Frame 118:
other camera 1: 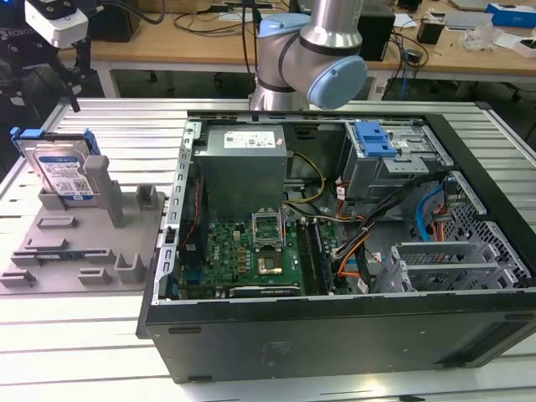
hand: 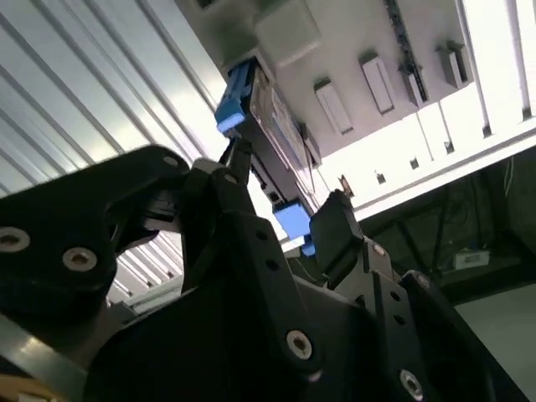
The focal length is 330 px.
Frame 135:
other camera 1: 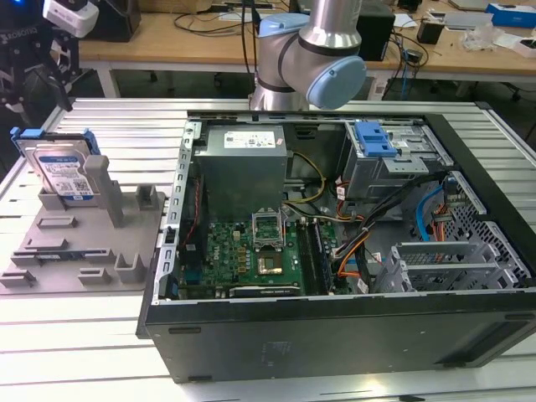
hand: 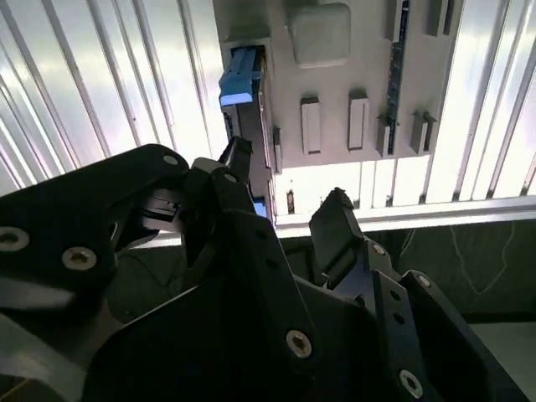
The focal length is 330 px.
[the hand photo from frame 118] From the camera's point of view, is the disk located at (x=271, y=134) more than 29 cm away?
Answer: no
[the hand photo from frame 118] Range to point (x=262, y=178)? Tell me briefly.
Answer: Roughly 21.0 cm.
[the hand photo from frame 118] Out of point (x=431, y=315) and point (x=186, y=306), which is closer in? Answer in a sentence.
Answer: Point (x=186, y=306) is nearer the lens.
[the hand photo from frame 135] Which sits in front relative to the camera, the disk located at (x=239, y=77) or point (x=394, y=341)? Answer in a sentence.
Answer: That would be point (x=394, y=341).
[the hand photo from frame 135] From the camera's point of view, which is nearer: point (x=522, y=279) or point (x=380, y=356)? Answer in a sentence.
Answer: It looks like point (x=380, y=356) is nearer.
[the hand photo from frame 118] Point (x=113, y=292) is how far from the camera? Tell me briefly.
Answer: About 50.3 cm.
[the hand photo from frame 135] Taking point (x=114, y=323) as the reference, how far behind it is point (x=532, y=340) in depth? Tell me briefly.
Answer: Just about 164.1 cm.
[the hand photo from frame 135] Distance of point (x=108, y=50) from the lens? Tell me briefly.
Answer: 31.3 cm.
